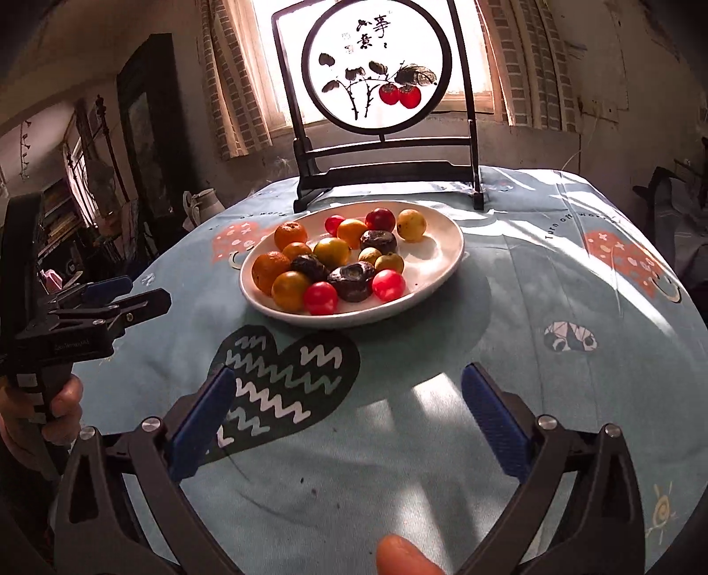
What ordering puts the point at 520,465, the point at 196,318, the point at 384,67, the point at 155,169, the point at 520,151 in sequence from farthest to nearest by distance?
1. the point at 155,169
2. the point at 520,151
3. the point at 384,67
4. the point at 196,318
5. the point at 520,465

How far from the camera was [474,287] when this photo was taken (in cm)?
24.6

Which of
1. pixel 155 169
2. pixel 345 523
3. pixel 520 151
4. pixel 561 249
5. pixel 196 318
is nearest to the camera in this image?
pixel 345 523

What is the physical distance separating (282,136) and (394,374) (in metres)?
1.278

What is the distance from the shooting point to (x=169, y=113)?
1082mm

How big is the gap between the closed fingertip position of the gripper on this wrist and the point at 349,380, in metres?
0.073

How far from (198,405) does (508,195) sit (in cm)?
52.4

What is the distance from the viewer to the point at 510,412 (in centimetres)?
6.9

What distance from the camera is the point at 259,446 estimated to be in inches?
6.37

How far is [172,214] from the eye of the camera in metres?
1.416

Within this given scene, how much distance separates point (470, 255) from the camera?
293mm

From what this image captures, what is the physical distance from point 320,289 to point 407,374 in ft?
0.340

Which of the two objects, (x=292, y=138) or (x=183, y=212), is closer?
(x=292, y=138)

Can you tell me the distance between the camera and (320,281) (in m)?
0.259

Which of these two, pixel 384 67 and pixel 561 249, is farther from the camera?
pixel 384 67

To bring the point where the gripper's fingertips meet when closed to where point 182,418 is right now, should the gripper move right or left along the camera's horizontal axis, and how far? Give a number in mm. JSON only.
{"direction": "left", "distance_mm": 54}

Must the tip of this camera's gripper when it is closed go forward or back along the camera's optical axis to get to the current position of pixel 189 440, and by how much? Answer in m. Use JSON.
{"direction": "back", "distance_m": 0.066}

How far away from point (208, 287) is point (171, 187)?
1.416m

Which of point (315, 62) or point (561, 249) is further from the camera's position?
point (315, 62)

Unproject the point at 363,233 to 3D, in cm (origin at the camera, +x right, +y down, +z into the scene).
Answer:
(1.6, -6.6, 32.1)

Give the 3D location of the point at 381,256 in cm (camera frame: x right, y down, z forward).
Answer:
(3.1, -3.3, 27.7)

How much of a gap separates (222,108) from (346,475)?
4.342 feet

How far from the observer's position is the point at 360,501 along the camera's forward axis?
0.122 meters

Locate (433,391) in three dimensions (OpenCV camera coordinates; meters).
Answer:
(0.056, 0.070, 0.171)

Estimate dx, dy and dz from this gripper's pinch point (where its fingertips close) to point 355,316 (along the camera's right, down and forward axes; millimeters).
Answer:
(2, -16, 71)

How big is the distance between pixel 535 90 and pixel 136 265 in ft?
7.753

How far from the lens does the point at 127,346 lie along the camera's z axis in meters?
0.274
